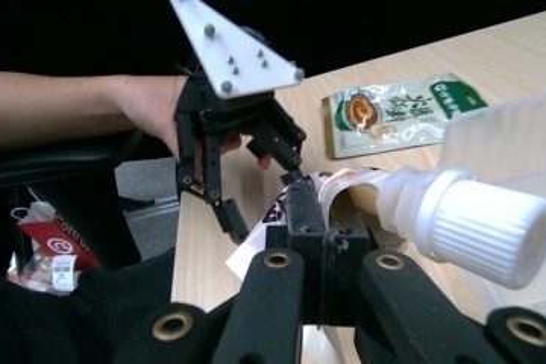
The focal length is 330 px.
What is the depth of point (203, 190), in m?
0.24
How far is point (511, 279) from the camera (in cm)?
7.1
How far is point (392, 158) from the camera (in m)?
0.34
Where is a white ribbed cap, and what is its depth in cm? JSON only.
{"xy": [486, 223], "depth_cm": 7.4}
